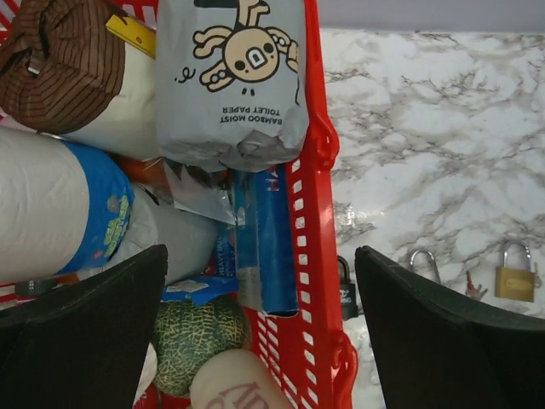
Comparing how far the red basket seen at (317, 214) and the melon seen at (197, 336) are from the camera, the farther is the melon.
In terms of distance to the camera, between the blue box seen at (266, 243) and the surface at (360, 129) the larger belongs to the surface at (360, 129).
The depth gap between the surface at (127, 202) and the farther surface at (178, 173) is 73 millimeters.
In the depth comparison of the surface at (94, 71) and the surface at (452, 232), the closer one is the surface at (94, 71).
